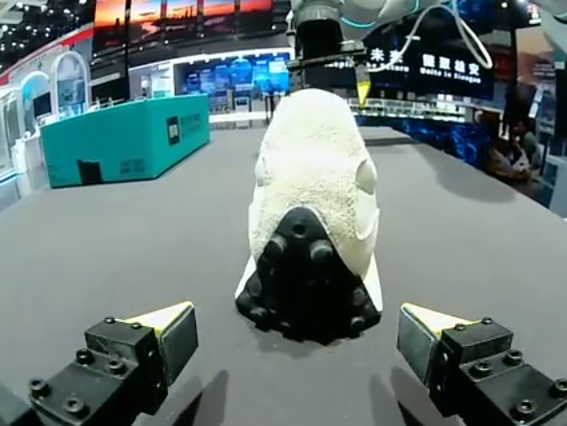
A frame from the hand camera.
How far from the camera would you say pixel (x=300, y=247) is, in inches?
That's 4.8 inches.

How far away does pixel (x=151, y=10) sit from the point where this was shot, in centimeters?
About 361.2 centimeters from the camera.

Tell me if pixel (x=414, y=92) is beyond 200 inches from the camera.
No

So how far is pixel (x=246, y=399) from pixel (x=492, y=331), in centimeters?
Around 11.0 centimeters.

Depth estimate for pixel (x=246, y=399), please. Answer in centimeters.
I'd estimate 11.3 centimeters.

